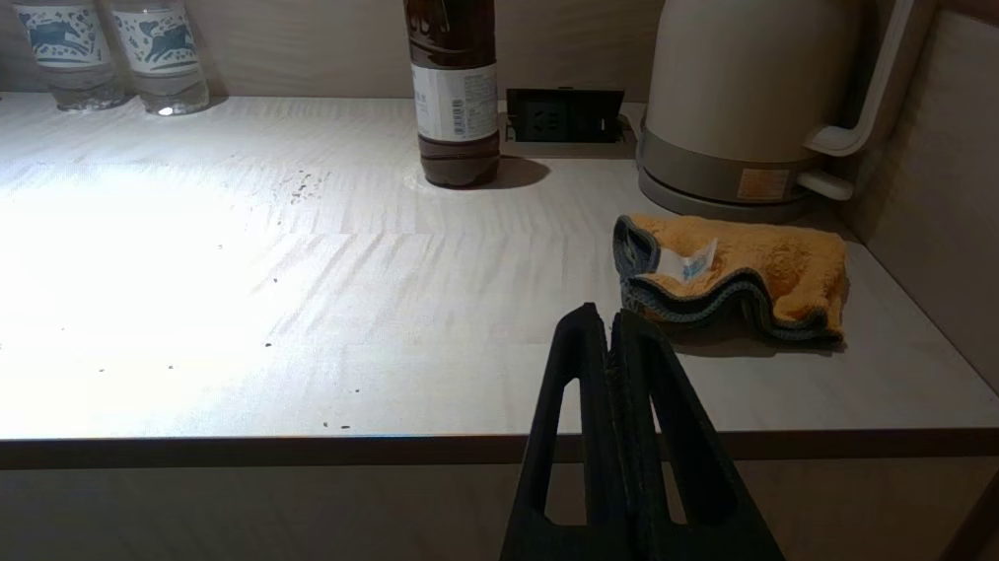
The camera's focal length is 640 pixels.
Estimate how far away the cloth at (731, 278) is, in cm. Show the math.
True size ~ 14.0 cm
Opposite edges: (617, 267), (845, 289)
Size in pixels = sqrt((845 - 617)**2 + (289 - 267)**2) = 229 px
Distance = focal length * true size / size in pixels = 640 * 14.0 / 229 = 39.1 cm
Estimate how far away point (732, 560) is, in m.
0.078
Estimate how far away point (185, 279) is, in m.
0.399
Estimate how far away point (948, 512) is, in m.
0.347
